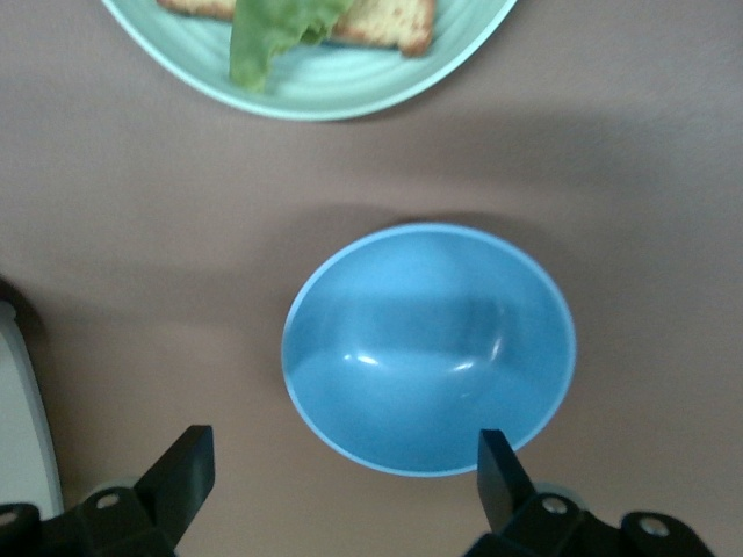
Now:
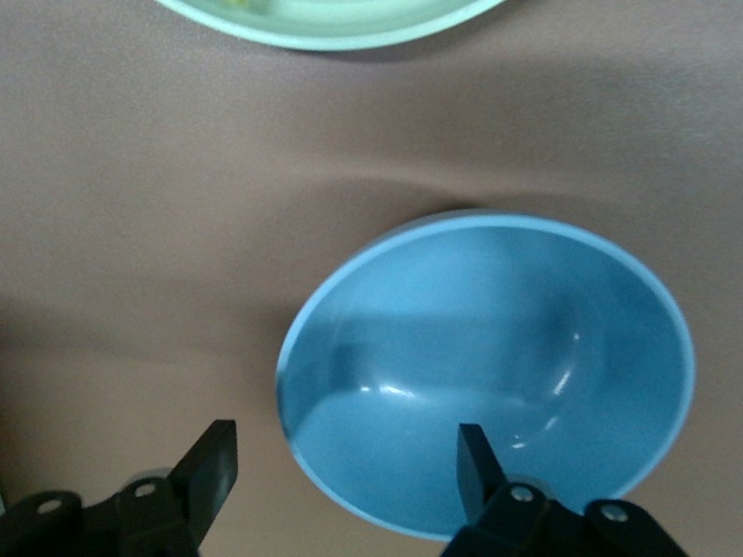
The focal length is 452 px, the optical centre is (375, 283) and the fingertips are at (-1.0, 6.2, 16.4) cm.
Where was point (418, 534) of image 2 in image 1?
[382, 466]
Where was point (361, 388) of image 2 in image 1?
[342, 352]
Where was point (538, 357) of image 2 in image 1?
[475, 330]
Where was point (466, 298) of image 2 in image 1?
[419, 285]
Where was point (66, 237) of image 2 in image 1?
[121, 251]
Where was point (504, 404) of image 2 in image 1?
[450, 365]
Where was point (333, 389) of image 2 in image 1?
[321, 349]
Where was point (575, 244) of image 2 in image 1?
[490, 247]
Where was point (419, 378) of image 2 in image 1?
[386, 346]
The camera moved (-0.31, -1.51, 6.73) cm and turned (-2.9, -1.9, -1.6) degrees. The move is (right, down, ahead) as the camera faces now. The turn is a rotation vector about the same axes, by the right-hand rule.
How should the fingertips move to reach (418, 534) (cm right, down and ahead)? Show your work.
Match in image 1: (382, 466)
Lens distortion: small
Without the rotation = (382, 466) rotated by (2.9, 1.9, 1.6) degrees = (392, 440)
Shift in y = 440 - 534 = -94 px
Pixels from centre = 440 - 283 = 157 px
Depth = (focal length * move down - pixels from centre * move ahead) / shift = (452 * (-1.51) - 157 * 6.73) / (-94) = (-682.52 - 1056.61) / (-94) = -1739.13 / (-94) = 18.5 cm
Right of the camera = (x - centre x) * depth / focal length = (418 - 375) * 18.5 / 452 = 1.8 cm
Down from the camera = (y - centre y) * depth / focal length = (534 - 283) * 18.5 / 452 = 10.3 cm
Offset = (right, down, depth) - fingertips = (1.8, 10.3, 18.5) - (-1.0, 6.2, 16.4) = (2.8, 4.1, 2.1) cm
Would the fingertips close on that exact spot? no
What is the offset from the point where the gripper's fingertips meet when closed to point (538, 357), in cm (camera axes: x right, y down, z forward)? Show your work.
Match in image 1: (475, 330)
Lens distortion: small
Without the rotation = (475, 330) rotated by (2.9, 1.9, 1.6) degrees = (489, 310)
Shift in x = 489 - 538 = -49 px
Pixels from centre = 489 - 375 = 114 px
Depth = (focal length * move right - pixels from centre * move ahead) / shift = (452 * (-0.31) - 114 * 6.73) / (-49) = (-140.12 - 767.22) / (-49) = -907.34 / (-49) = 18.5 cm
Right of the camera = (x - centre x) * depth / focal length = (538 - 375) * 18.5 / 452 = 6.7 cm
Down from the camera = (y - centre y) * depth / focal length = (357 - 283) * 18.5 / 452 = 3.0 cm
Offset = (right, down, depth) - fingertips = (6.7, 3.0, 18.5) - (-1.0, 6.2, 16.4) = (7.7, -3.2, 2.1) cm
Would the fingertips close on that exact spot? no
